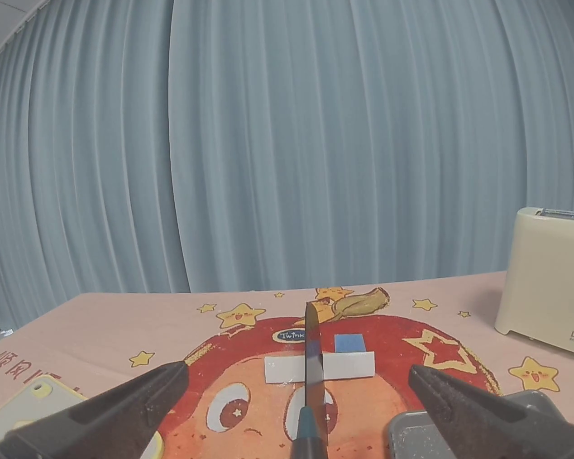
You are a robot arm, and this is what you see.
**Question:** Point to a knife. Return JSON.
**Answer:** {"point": [310, 438]}

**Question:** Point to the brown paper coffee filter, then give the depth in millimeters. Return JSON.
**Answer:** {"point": null, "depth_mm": null}

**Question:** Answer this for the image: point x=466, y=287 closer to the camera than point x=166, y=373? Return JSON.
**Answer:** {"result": false}

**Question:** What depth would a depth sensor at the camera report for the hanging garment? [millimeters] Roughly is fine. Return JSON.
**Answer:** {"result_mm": null}

